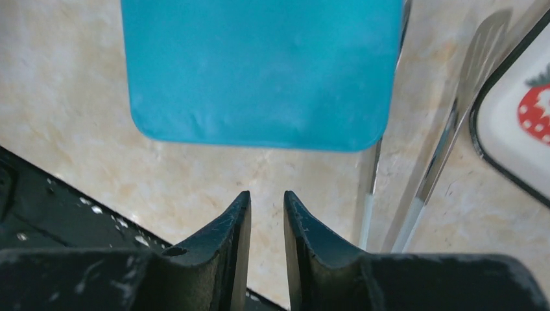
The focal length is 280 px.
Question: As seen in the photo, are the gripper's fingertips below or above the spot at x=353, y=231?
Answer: The gripper's fingertips appear above the spot at x=353, y=231 in the photo.

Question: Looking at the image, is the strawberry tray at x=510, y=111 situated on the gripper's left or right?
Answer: Right, judging by the image.

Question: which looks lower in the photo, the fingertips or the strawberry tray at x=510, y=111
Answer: In the photo, the fingertips appear lower than the strawberry tray at x=510, y=111.

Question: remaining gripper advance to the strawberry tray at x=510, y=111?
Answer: About 8.7 cm along the axis.

